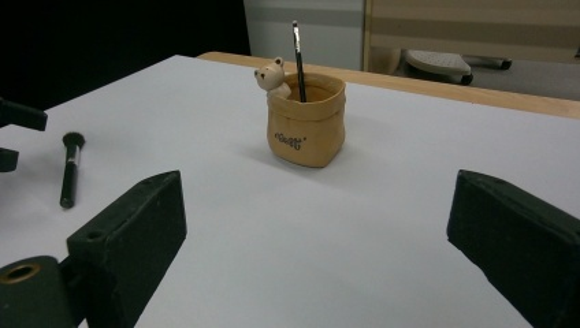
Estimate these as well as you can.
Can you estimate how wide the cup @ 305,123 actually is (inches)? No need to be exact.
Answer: Maybe 3 inches.
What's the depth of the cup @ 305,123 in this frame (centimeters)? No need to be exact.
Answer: That's 28 centimeters.
